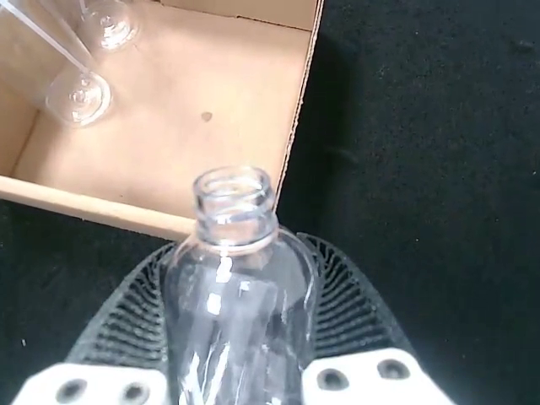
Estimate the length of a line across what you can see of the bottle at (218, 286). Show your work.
Real span ≈ 4.2 cm
Edge pixels: (164, 286), (315, 286)
Apparent span = 315 - 164 = 151 px
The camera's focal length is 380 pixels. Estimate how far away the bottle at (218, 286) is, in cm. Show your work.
Distance = focal length * real span / apparent span = 380 * 4.2 / 151 = 10.6 cm
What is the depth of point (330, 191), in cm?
21.2
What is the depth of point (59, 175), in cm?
21.8
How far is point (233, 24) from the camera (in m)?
0.243
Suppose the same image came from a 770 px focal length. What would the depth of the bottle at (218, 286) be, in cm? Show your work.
Distance = focal length * real span / apparent span = 770 * 4.2 / 151 = 21.4 cm
